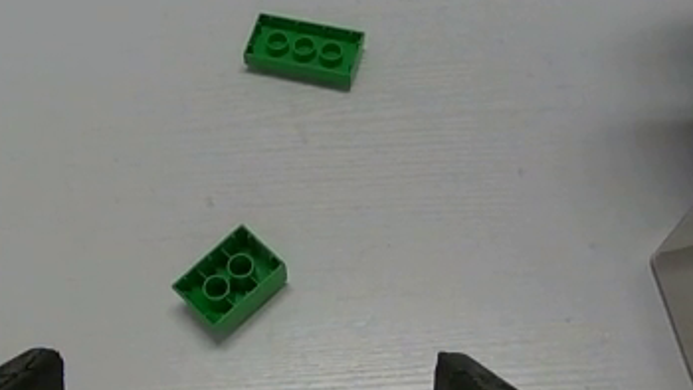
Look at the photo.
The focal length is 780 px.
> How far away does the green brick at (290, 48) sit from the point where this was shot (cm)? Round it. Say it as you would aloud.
forty-five centimetres
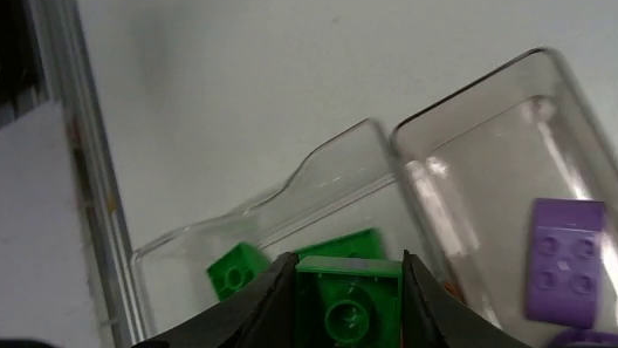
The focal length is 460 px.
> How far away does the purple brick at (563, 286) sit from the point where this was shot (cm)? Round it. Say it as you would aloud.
twenty-one centimetres
